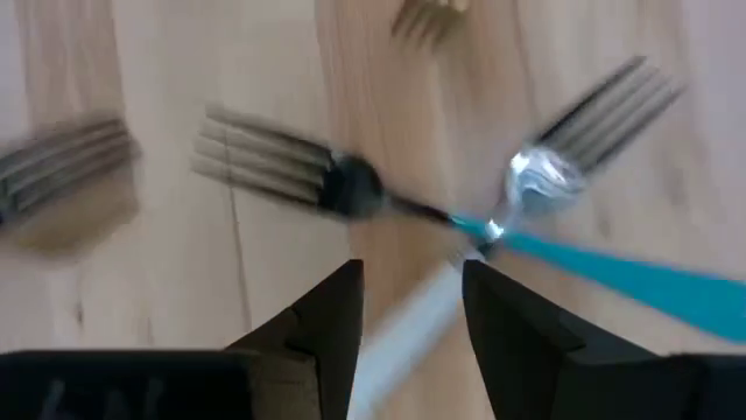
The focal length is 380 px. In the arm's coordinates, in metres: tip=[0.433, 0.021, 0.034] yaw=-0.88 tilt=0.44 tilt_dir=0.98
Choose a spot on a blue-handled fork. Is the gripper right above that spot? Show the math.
Blue-handled fork: pixel (617, 277)
Going straight down, the gripper lands at: (420, 267)
Gap right in the picture ~ 0.069 m
Gap up in the picture ~ -0.003 m
Picture right, in the arm's axes = (cos(yaw), sin(yaw)) = (cos(-0.88), sin(-0.88)) = (0.637, -0.771)
Picture up, in the arm's axes = (-sin(yaw), cos(yaw)) = (0.771, 0.637)
Move = gap right * picture right + gap up * picture up = 0.069 * (0.637, -0.771) + (-0.003) * (0.771, 0.637) = (0.042, -0.055) m
Goal = tip + move = (0.433, 0.021) + (0.042, -0.055) = (0.475, -0.034) m
Distance to move = sqrt(0.042**2 + (-0.055)**2) = 0.069 m
Lined up (within 0.02 m)? 0.069 >= 0.02, so no
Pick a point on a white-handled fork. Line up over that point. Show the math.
White-handled fork: pixel (401, 338)
Going straight down, the gripper lands at: (420, 267)
Gap right in the picture ~ -0.007 m
Gap up in the picture ~ -0.027 m
Picture right, in the arm's axes = (cos(yaw), sin(yaw)) = (cos(-0.88), sin(-0.88)) = (0.637, -0.771)
Picture up, in the arm's axes = (-sin(yaw), cos(yaw)) = (0.771, 0.637)
Move = gap right * picture right + gap up * picture up = -0.007 * (0.637, -0.771) + (-0.027) * (0.771, 0.637) = (-0.025, -0.012) m
Goal = tip + move = (0.433, 0.021) + (-0.025, -0.012) = (0.408, 0.009) m
Distance to move = sqrt((-0.025)**2 + (-0.012)**2) = 0.028 m
Lined up before moving (within 0.02 m)? 0.028 >= 0.02, so no
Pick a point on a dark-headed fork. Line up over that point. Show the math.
Dark-headed fork: pixel (271, 162)
Going straight down, the gripper lands at: (420, 267)
Gap right in the picture ~ -0.058 m
Gap up in the picture ~ 0.040 m
Picture right, in the arm's axes = (cos(yaw), sin(yaw)) = (cos(-0.88), sin(-0.88)) = (0.637, -0.771)
Picture up, in the arm's axes = (-sin(yaw), cos(yaw)) = (0.771, 0.637)
Move = gap right * picture right + gap up * picture up = -0.058 * (0.637, -0.771) + 0.040 * (0.771, 0.637) = (-0.006, 0.070) m
Goal = tip + move = (0.433, 0.021) + (-0.006, 0.070) = (0.427, 0.091) m
Distance to move = sqrt((-0.006)**2 + 0.070**2) = 0.070 m
Lined up before moving (within 0.02 m)? 0.070 >= 0.02, so no
